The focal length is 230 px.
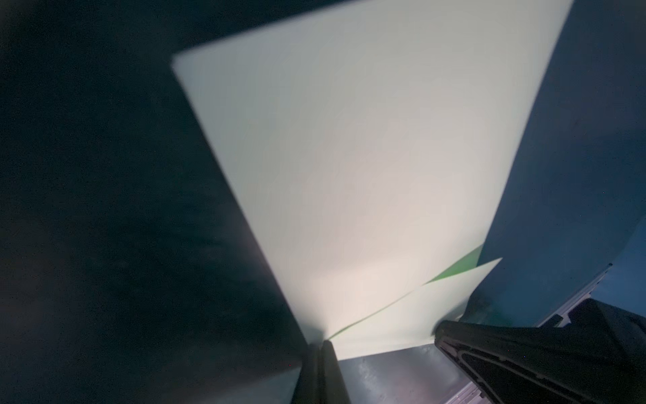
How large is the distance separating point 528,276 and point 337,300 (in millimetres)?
221

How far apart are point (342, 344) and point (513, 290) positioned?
7.62 inches

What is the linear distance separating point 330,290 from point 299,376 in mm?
27

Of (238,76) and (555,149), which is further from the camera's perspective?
(555,149)

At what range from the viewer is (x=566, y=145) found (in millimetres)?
124

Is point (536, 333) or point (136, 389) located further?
point (536, 333)

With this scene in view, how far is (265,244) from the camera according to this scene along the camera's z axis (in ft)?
0.209

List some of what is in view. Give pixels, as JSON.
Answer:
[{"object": "paper", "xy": [349, 175]}]

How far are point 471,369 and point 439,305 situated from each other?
0.044 meters

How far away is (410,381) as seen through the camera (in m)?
0.180

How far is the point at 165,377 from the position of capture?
0.223ft

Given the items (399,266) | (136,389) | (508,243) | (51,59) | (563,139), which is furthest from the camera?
(508,243)

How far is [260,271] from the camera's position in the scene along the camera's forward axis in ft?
0.220

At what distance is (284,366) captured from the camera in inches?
3.65

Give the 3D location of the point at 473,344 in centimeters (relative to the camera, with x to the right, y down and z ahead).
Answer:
(9.3, 7.3, 13.6)

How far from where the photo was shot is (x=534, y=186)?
0.129 meters

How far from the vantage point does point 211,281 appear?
0.201 ft

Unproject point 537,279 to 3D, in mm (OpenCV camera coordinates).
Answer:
(223, 62, 229)
